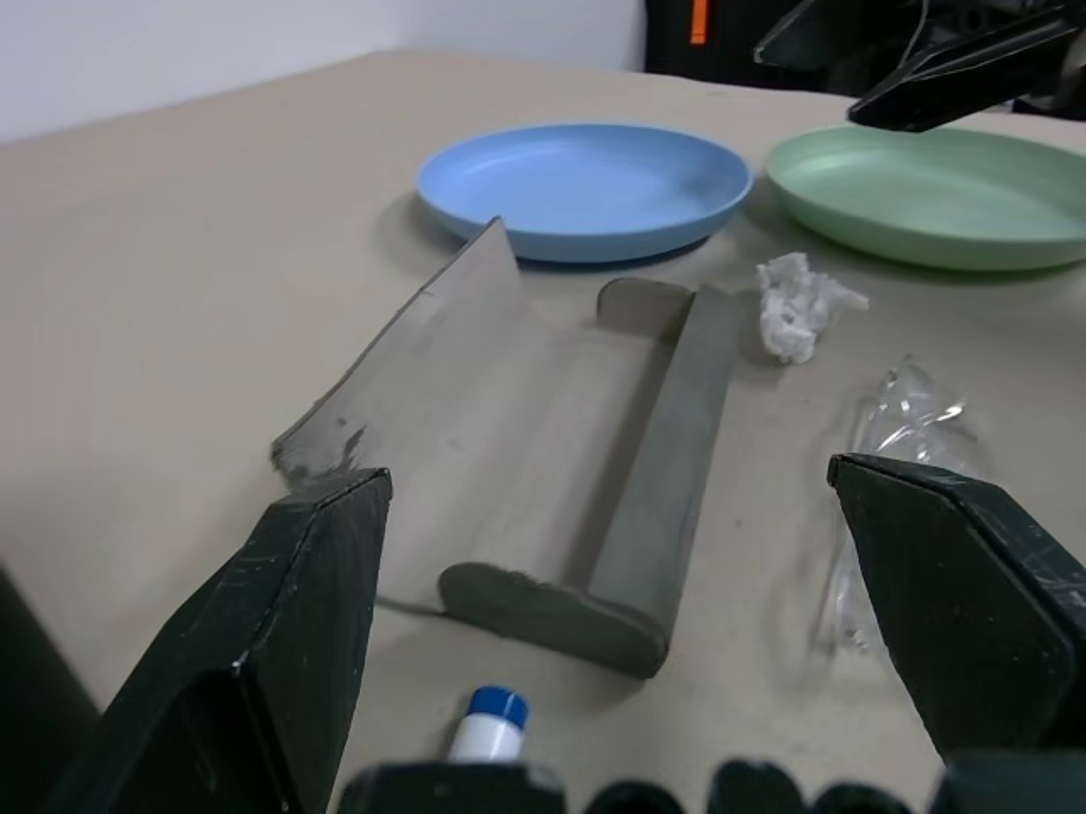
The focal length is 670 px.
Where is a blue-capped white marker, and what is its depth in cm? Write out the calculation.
Location: (486, 724)
Edges: (462, 720), (523, 735)
Apparent span = √((523 − 462)² + (735 − 720)²) = 63 px
Real span ≈ 1.3 cm
Depth = focal length × real span / apparent span = 670 × 1.3 / 63 = 13.8 cm
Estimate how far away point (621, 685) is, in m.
0.15
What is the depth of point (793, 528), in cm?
18.4
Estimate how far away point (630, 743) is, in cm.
13.9
